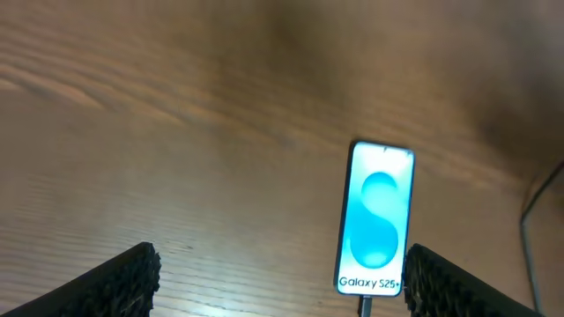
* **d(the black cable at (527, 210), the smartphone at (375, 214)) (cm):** 21.8
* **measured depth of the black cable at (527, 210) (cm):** 35.7
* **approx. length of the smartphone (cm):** 15.8
